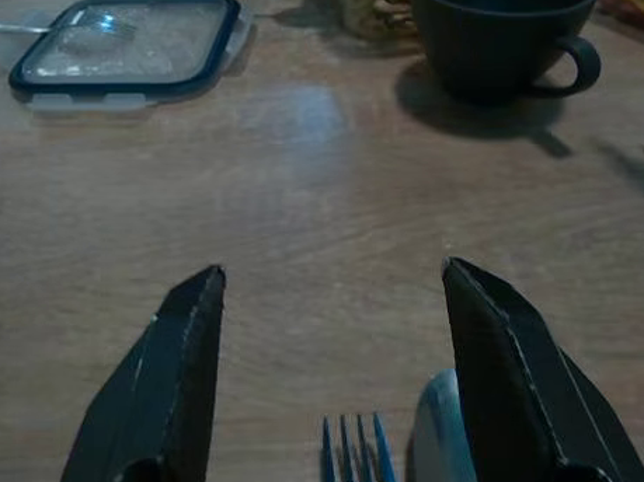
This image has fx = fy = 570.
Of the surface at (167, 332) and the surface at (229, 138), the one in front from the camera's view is the surface at (167, 332).
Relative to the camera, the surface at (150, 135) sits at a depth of 0.322 metres.
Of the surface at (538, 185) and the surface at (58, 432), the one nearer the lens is the surface at (58, 432).
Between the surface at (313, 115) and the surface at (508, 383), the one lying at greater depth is the surface at (313, 115).
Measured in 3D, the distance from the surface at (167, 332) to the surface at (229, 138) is 0.250 metres.
